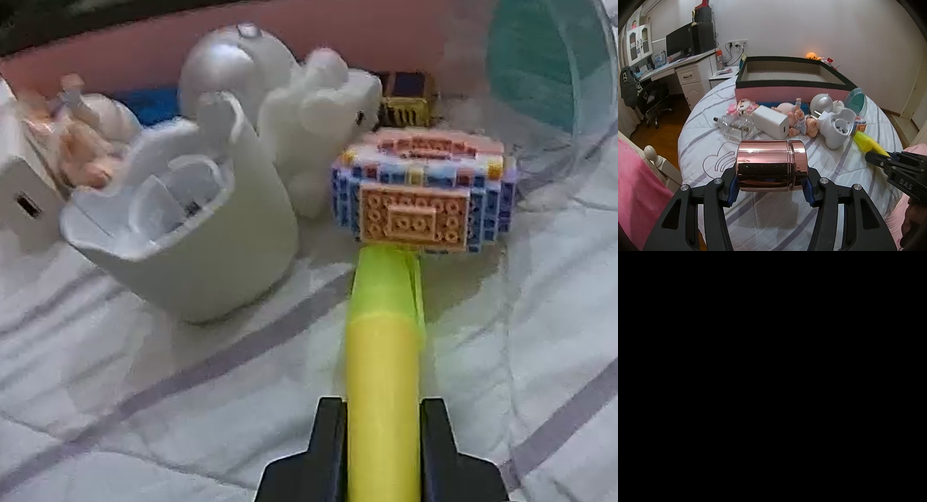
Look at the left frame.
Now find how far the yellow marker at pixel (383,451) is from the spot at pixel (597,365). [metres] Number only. 0.060
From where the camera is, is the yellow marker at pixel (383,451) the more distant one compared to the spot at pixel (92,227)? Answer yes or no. No.
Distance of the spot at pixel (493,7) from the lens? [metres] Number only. 0.137
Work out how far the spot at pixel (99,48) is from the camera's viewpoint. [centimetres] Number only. 22.5
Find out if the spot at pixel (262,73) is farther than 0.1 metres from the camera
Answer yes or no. Yes.
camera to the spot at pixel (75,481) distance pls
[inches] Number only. 4.9
